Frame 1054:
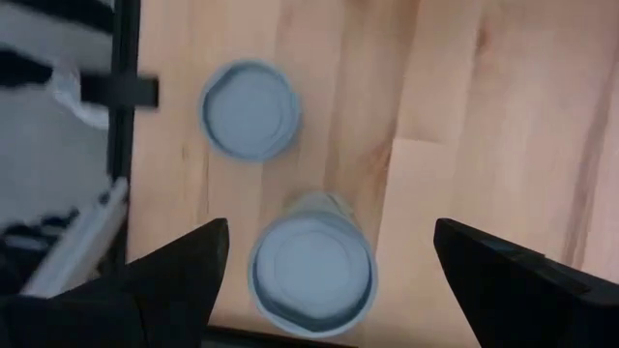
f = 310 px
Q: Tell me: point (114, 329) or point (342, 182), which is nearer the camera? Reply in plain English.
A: It's point (114, 329).
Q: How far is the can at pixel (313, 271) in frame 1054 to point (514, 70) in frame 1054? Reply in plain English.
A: It comes to 18.9 cm.
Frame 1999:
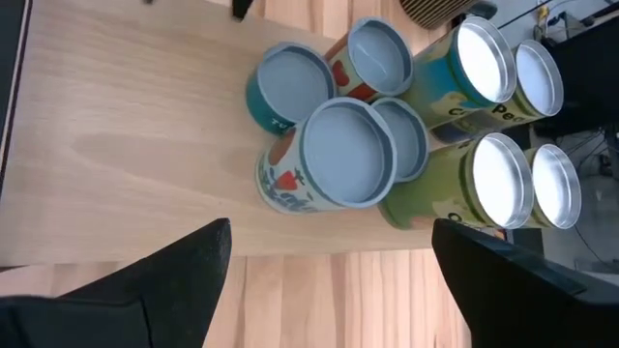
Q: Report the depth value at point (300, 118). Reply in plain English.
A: Roughly 23.4 cm.
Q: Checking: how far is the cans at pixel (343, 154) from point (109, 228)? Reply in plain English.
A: That's roughly 14.9 cm.
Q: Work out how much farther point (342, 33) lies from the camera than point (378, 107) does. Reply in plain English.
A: by 25.6 cm
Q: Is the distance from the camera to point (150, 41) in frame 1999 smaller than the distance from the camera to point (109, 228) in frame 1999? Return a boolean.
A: False
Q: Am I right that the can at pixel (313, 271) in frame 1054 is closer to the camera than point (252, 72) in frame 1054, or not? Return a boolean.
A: True
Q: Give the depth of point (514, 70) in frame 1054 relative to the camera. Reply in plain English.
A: Its depth is about 21.1 cm.
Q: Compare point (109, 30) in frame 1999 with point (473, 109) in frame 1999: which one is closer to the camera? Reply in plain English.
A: Point (109, 30) in frame 1999 is closer to the camera.
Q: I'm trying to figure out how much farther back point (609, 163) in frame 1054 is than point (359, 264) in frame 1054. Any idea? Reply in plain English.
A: By about 5.7 cm.
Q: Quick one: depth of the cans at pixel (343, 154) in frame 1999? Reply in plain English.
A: It's 18.3 cm away.
